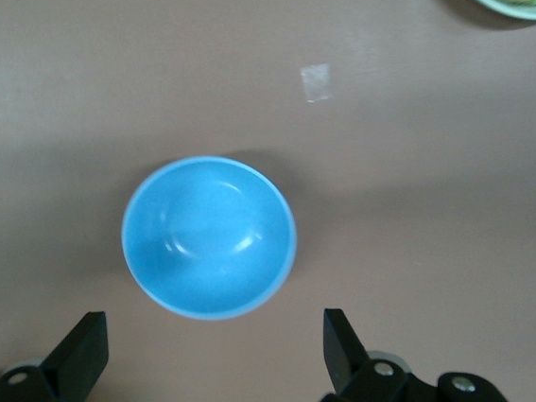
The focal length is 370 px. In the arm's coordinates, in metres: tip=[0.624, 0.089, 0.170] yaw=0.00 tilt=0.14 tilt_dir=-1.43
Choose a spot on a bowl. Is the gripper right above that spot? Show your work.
Bowl: pixel (209, 229)
Spot straight below the gripper: (225, 207)
Error right in the picture ≈ -0.015 m
Error up in the picture ≈ -0.021 m
Picture right, in the arm's axes = (cos(yaw), sin(yaw)) = (cos(0.00), sin(0.00)) = (1.000, 0.000)
Picture up, in the arm's axes = (-sin(yaw), cos(yaw)) = (0.000, 1.000)
Move = error right × picture right + error up × picture up = -0.015 × (1.000, 0.000) + (-0.021) × (0.000, 1.000) = (-0.015, -0.021) m
Target = tip + move = (0.624, 0.089) + (-0.015, -0.021) = (0.609, 0.068) m
Length of the move = √((-0.015)² + (-0.021)²) = 0.026 m
Lined up (within 0.02 m)? 0.026 ≥ 0.02, so no
